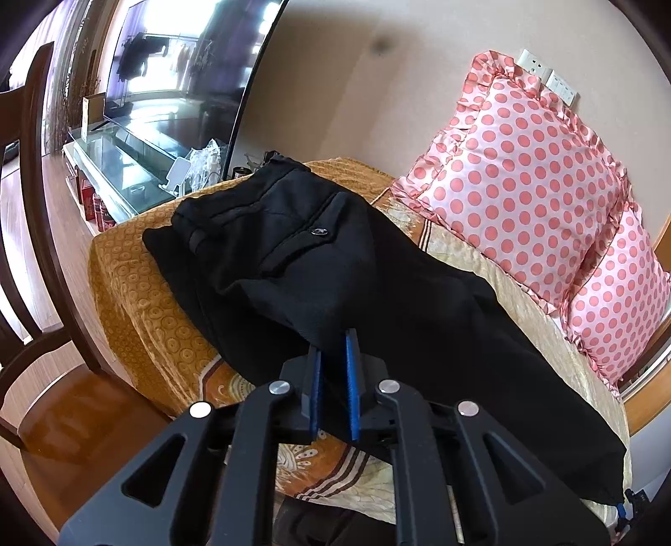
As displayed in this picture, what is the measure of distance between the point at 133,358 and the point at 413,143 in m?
0.688

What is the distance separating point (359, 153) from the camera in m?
0.622

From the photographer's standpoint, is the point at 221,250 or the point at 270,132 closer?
the point at 221,250

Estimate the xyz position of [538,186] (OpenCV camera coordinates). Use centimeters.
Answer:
(40.9, -17.6, 37.5)

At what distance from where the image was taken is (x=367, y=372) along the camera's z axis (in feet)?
0.296

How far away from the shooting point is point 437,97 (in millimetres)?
467

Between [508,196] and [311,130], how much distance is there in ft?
1.751

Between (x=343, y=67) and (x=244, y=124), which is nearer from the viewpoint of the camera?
(x=343, y=67)

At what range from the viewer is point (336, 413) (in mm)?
105

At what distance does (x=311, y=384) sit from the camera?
83 millimetres

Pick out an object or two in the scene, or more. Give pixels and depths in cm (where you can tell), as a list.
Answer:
- television (185, 59)
- orange patterned bedspread (139, 294): 14.1 cm
- cream quilt (474, 261): 41.5 cm
- glass-topped stand (118, 168)
- dark wooden chair (38, 210)

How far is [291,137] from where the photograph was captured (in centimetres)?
67.4

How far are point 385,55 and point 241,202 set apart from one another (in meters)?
0.586

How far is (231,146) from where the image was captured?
58.6 cm

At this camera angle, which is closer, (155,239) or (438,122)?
(155,239)

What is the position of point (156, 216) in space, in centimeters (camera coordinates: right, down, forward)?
(-16.8, -5.4, 19.6)

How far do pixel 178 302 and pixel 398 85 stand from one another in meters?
0.645

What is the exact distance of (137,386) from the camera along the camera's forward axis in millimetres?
287
